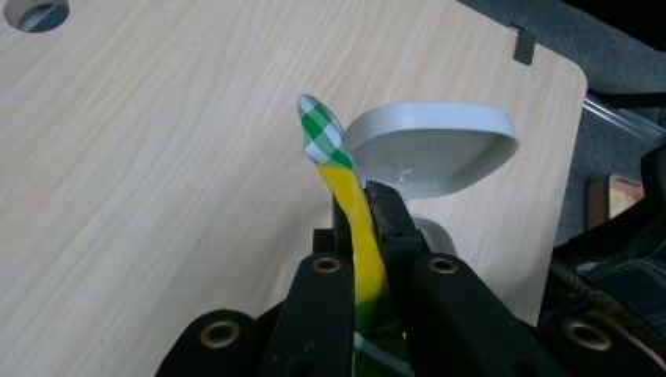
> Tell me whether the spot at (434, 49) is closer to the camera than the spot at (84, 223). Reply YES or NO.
NO.
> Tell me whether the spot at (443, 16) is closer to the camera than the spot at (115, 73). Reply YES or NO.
NO.
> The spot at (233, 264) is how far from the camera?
Estimated at 26.4 centimetres.
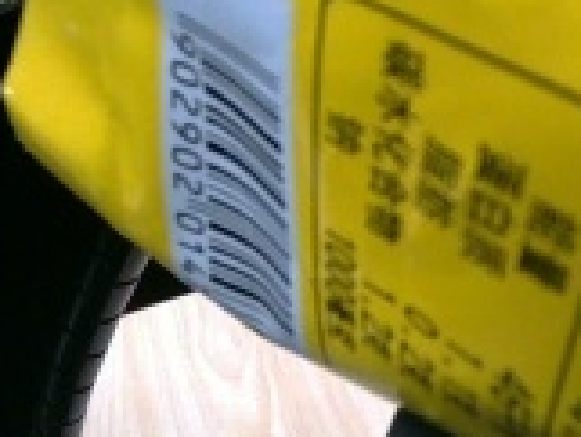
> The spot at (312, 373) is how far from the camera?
Estimated at 34.3 centimetres.
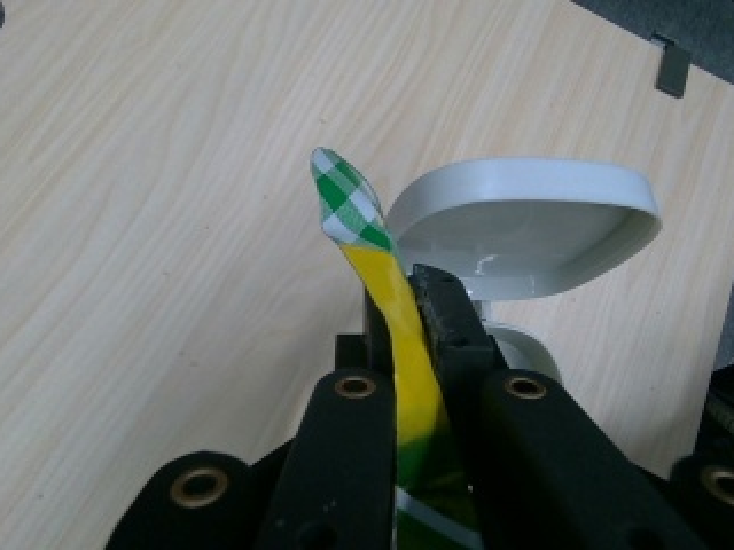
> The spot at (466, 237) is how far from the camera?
Estimated at 14.7 centimetres.
